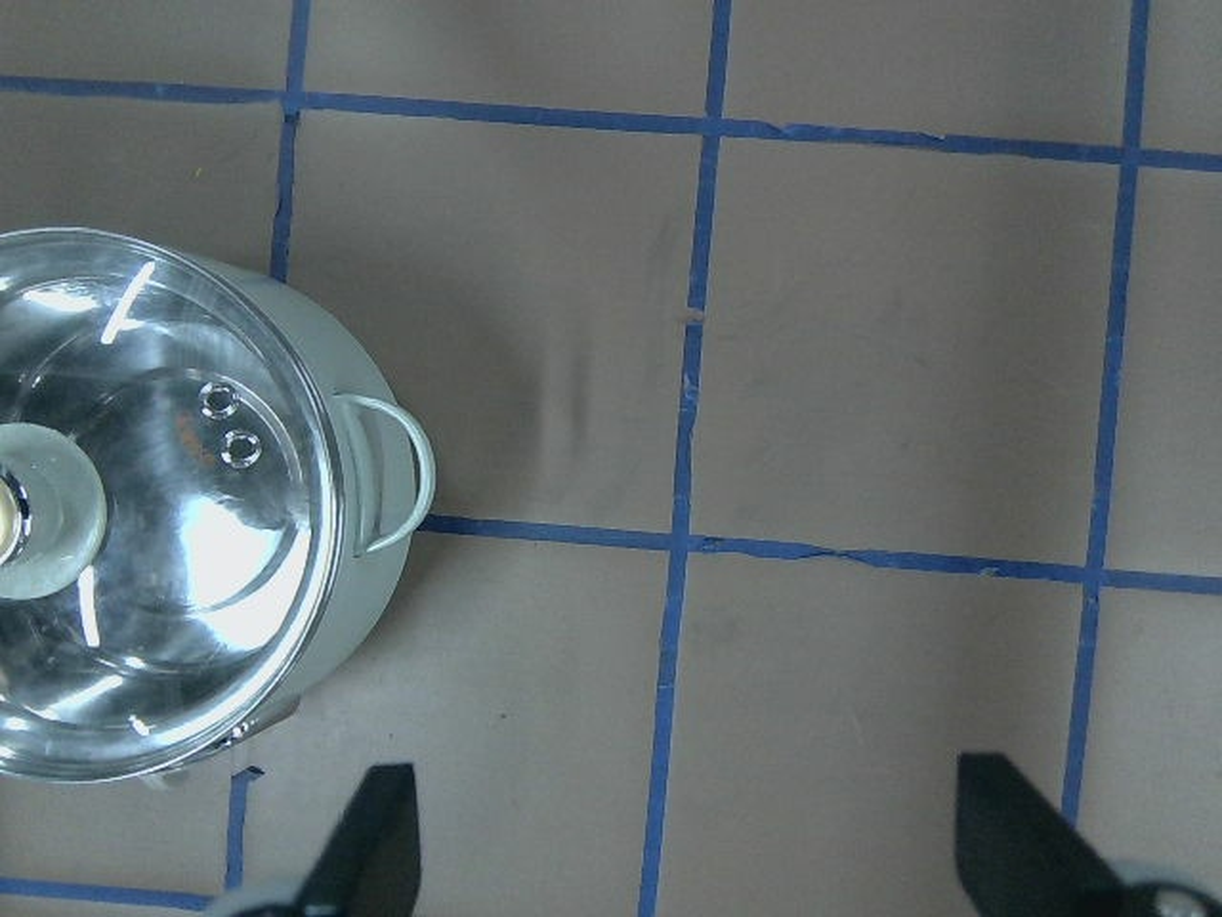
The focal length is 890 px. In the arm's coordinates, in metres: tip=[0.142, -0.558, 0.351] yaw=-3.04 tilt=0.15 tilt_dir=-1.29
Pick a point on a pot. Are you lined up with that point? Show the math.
Pot: at (218, 476)
Going straight down, the gripper lands at: (655, 581)
Gap right in the picture ≈ -0.234 m
Gap up in the picture ≈ 0.064 m
Picture right, in the arm's axes = (cos(yaw), sin(yaw)) = (cos(-3.04), sin(-3.04)) = (-0.995, -0.101)
Picture up, in the arm's axes = (-sin(yaw), cos(yaw)) = (0.101, -0.995)
Move = gap right × picture right + gap up × picture up = -0.234 × (-0.995, -0.101) + 0.064 × (0.101, -0.995) = (0.239, -0.040) m
Target = tip + move = (0.142, -0.558) + (0.239, -0.040) = (0.381, -0.598) m
Distance to move = √(0.239² + (-0.040)²) = 0.242 m
Lined up (within 0.02 m)? 0.242 ≥ 0.02, so no
